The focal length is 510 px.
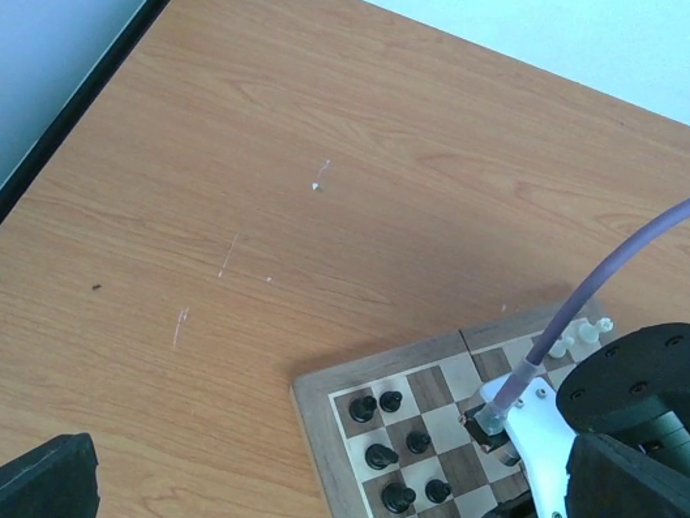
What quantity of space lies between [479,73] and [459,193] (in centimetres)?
18.2

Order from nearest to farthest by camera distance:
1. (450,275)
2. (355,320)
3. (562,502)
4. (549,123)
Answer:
1. (562,502)
2. (355,320)
3. (450,275)
4. (549,123)

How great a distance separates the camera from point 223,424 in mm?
363

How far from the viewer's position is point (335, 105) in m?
0.53

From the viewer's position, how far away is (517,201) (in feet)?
1.72

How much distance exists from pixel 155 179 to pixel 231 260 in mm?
103

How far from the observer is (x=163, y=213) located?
0.43 meters

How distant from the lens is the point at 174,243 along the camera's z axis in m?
0.42

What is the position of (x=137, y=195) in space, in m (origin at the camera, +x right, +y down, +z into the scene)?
(-0.178, -0.055, 0.436)

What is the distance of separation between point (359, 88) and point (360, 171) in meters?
0.11

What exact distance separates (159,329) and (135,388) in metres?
0.05

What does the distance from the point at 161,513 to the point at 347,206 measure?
0.959 feet

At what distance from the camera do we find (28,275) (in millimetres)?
382

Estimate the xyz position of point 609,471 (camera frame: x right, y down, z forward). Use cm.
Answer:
(4.3, 3.4, 8.1)

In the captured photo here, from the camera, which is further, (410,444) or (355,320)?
(355,320)

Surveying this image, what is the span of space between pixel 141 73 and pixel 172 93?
1.49 inches

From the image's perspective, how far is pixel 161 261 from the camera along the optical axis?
0.41 meters

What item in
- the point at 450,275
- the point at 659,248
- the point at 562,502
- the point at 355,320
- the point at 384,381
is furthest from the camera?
the point at 659,248

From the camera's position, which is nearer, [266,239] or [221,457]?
[221,457]

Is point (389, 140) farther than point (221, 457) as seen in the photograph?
Yes

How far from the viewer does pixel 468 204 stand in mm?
510

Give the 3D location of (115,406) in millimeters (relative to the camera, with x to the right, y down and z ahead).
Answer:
(-163, 105, 352)

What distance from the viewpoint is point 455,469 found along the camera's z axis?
14.16 inches
